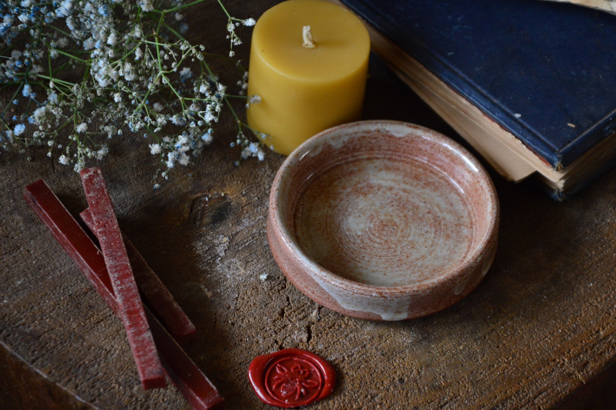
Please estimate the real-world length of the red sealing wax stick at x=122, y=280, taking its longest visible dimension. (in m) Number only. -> 0.085
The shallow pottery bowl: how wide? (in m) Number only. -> 0.096
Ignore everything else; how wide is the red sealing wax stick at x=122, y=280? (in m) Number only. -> 0.008
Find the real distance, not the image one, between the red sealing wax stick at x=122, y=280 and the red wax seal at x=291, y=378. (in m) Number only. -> 0.073
